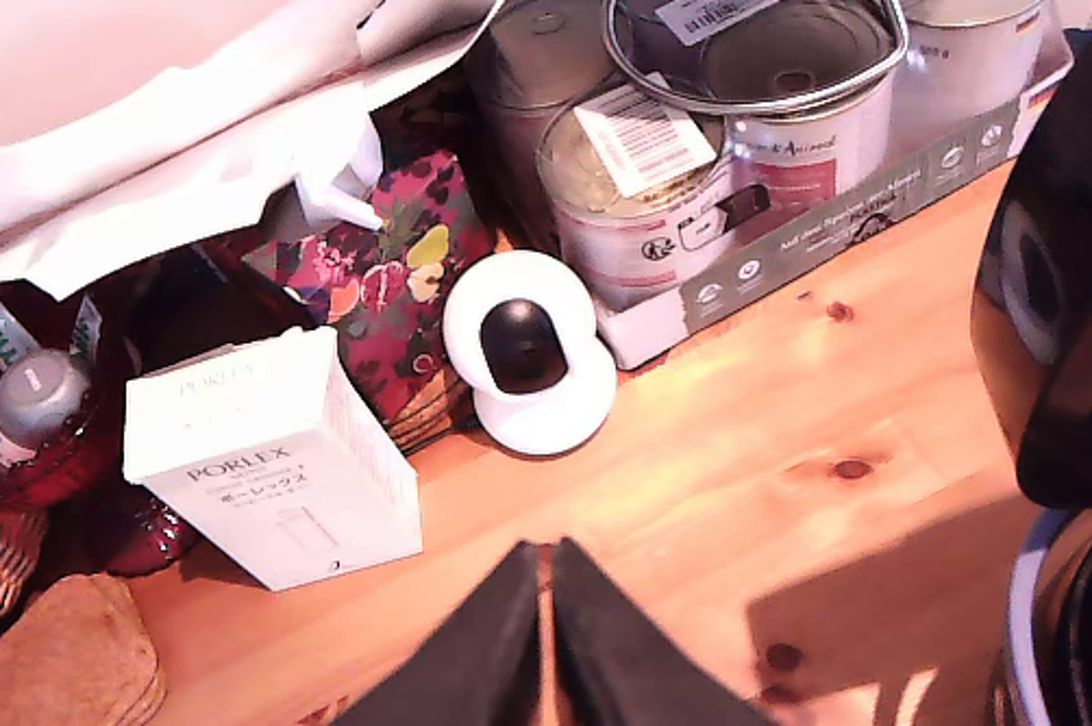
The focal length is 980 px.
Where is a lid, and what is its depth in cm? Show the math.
Position in the image: (812, 40)
Edges: (709, 88), (869, 14)
Span in pixels = √((869 − 709)² + (88 − 14)²) = 176 px
Physical span ≈ 9.1 cm
Depth = focal length × physical span ÷ span in pixels = 980 × 9.1 ÷ 176 = 50.7 cm
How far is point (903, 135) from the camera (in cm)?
53.9
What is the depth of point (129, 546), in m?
0.579
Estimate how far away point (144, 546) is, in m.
0.578
